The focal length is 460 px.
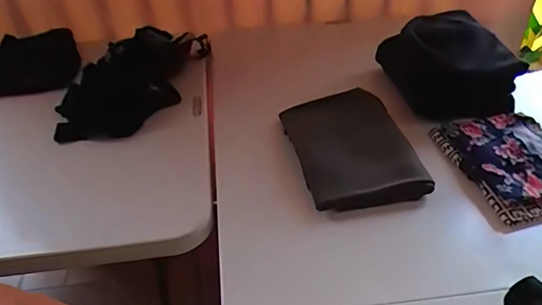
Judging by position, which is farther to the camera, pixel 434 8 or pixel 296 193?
pixel 434 8

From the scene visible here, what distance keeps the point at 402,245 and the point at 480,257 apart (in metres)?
0.121

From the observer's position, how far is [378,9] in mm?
1354

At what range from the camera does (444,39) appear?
3.211 feet

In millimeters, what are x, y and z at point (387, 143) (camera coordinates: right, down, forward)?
(225, -18, 889)

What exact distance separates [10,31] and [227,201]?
33.90 inches

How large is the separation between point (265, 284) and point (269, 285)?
0.011 m

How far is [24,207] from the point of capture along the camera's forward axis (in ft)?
4.446

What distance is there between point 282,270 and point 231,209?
0.191m

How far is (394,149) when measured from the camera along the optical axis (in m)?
0.871

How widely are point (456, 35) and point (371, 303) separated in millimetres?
610

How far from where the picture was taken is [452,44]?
0.966 meters

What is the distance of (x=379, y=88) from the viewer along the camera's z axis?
1.139m

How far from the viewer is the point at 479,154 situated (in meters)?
0.861

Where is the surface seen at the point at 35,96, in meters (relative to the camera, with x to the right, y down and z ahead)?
(-0.569, -0.137, 1.114)

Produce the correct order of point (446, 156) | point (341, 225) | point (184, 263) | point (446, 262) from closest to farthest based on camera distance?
1. point (446, 262)
2. point (341, 225)
3. point (446, 156)
4. point (184, 263)

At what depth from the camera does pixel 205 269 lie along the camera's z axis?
1.293 m

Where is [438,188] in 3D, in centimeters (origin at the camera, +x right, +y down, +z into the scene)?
(31.0, 6.7, 85.3)

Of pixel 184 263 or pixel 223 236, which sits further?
pixel 184 263

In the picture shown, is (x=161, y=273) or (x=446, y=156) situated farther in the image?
(x=161, y=273)

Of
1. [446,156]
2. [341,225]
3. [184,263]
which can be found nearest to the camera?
[341,225]

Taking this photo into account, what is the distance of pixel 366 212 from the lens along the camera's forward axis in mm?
823

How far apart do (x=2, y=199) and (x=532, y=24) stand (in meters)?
1.796
